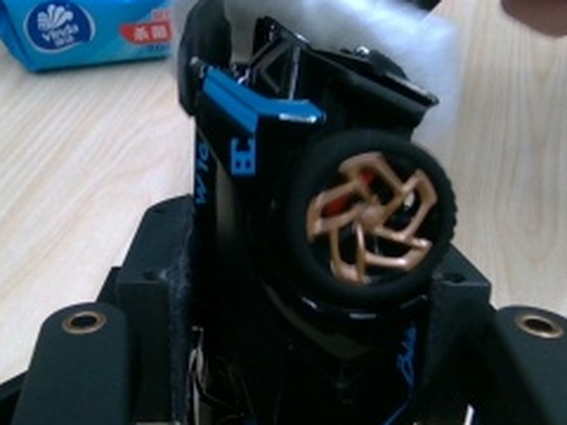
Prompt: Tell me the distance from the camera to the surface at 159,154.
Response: 24.6 cm.

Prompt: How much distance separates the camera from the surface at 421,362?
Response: 7.5 cm.

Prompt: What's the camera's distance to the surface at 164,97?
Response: 27.1 cm.

